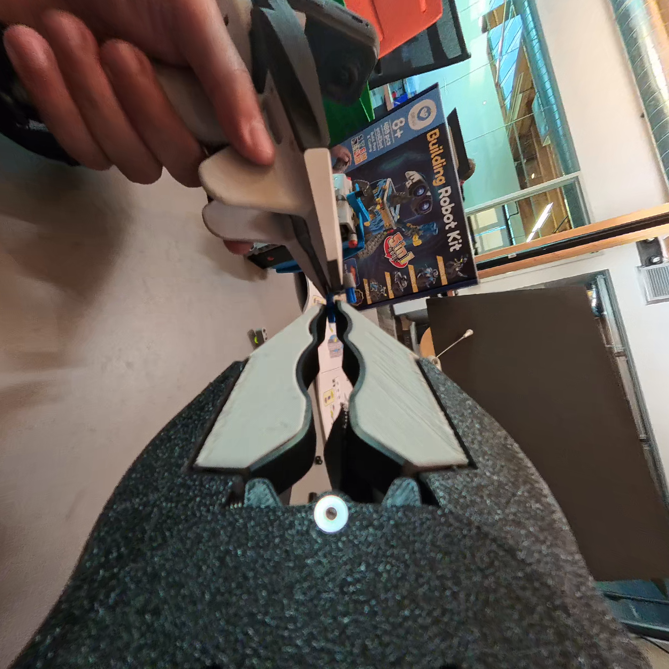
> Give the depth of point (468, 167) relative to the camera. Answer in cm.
Approximately 189.6 cm.
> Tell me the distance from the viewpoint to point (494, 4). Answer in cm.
386.2 cm.
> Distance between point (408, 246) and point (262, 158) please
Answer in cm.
I'd say 39.4 cm.
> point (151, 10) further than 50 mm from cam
Yes.
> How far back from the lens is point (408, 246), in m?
Looks like 0.479 m.
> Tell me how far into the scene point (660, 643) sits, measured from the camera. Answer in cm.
Roughly 273.7 cm from the viewpoint.
